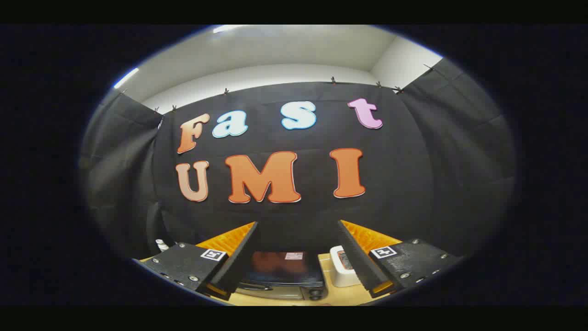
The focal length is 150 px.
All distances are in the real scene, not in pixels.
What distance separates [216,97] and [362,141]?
1.10 m

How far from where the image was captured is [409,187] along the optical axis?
78.6 centimetres

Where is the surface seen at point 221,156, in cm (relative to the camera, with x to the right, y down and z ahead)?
(-46.1, -10.7, 81.8)

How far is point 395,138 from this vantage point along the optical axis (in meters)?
0.84

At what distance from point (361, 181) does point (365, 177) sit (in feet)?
0.13

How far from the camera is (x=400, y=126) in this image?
0.86m

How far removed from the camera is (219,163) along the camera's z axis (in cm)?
81.0

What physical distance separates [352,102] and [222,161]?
36.95 inches

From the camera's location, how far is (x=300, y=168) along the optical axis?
0.79 metres

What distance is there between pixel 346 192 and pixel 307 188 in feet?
0.70

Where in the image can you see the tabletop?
[330, 296]

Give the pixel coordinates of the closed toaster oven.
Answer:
[280, 276]

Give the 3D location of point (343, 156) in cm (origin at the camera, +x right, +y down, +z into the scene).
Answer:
(25.4, -9.9, 80.5)

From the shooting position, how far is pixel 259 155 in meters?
0.81

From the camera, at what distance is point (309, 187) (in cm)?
78.0

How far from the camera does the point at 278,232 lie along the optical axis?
74.7 centimetres
